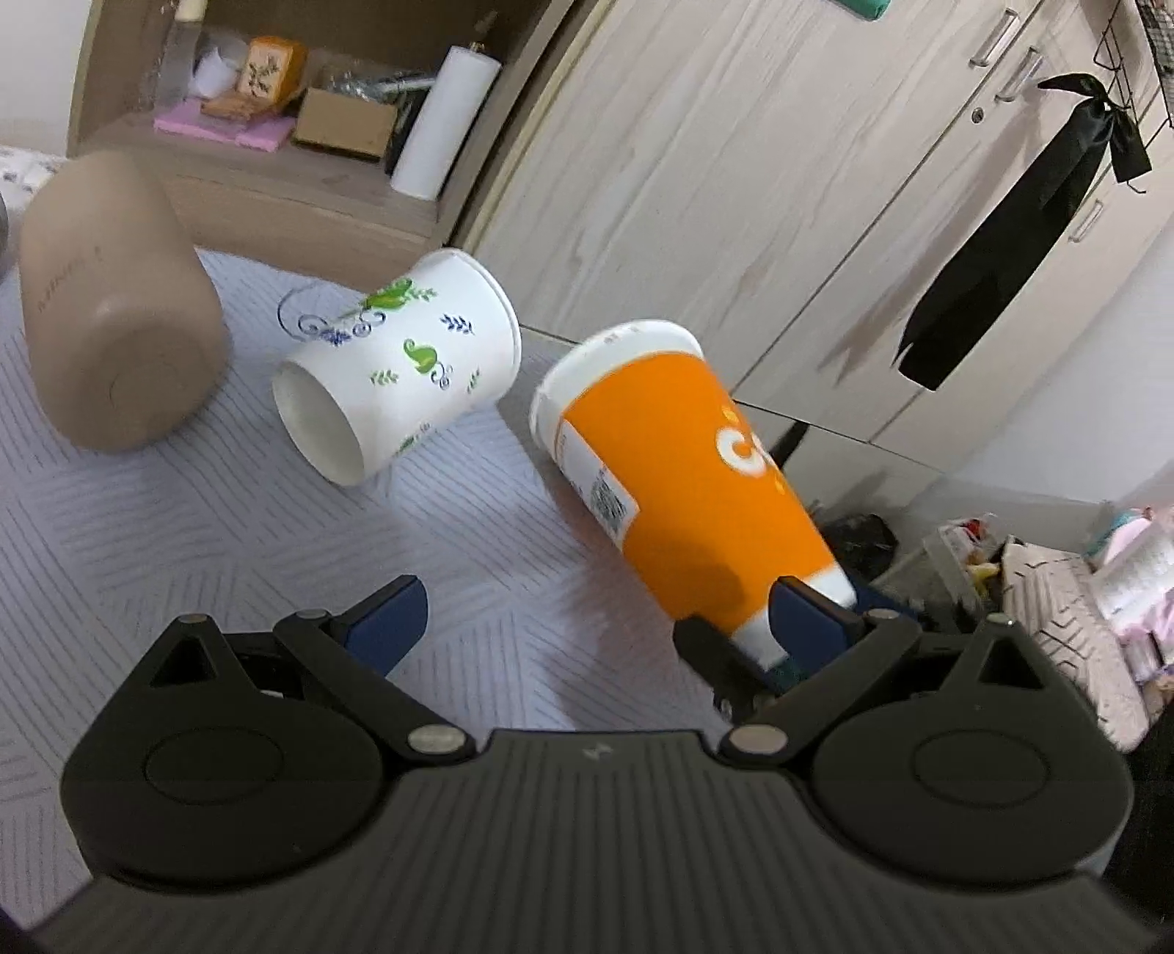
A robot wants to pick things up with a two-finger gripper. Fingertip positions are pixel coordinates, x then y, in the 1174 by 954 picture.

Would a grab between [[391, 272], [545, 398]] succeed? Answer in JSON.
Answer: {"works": true}

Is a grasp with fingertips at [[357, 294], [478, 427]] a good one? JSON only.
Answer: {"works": true}

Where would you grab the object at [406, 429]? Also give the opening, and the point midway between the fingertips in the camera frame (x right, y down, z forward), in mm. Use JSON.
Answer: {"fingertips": [[346, 303], [484, 426]], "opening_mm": 77, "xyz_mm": [-68, -35, 193]}

